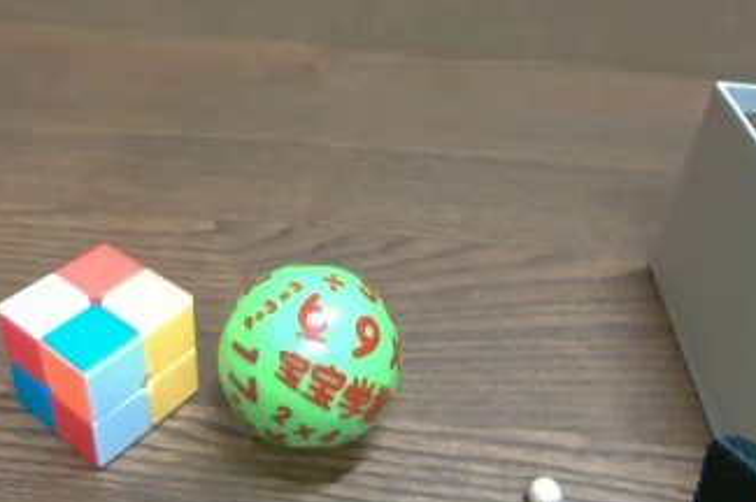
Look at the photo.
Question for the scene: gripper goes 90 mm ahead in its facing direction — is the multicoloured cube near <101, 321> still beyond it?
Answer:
Yes
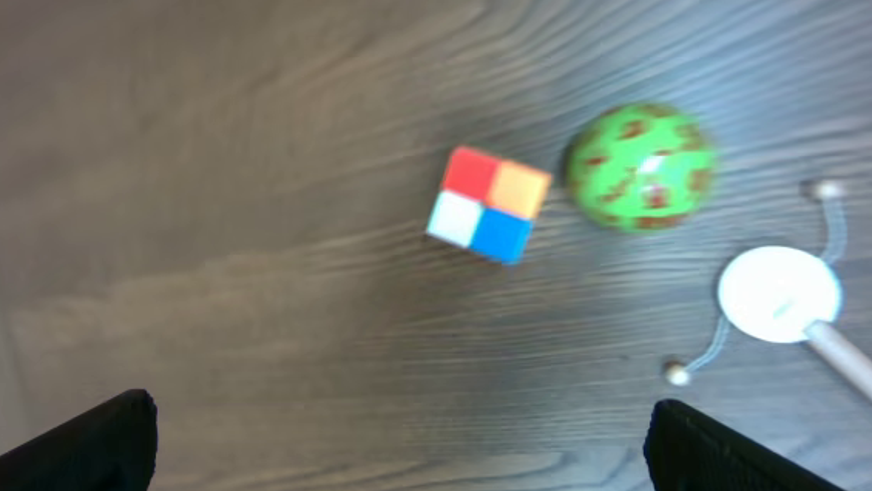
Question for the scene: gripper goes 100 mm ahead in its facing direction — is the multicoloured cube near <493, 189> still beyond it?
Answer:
Yes
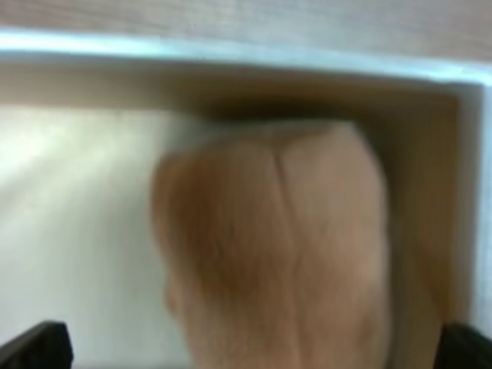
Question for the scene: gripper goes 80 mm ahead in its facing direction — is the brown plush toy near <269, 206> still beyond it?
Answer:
No
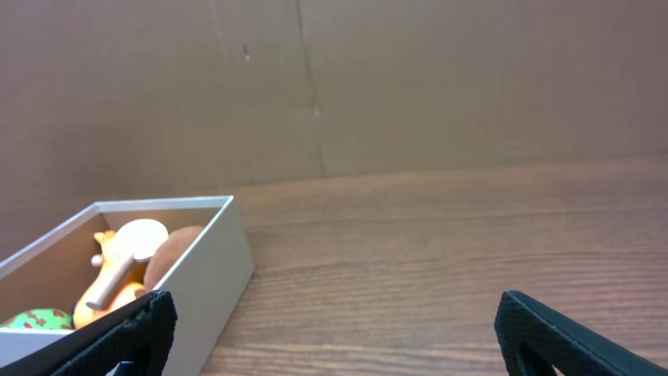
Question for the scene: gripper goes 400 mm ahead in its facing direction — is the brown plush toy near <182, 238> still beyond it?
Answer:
No
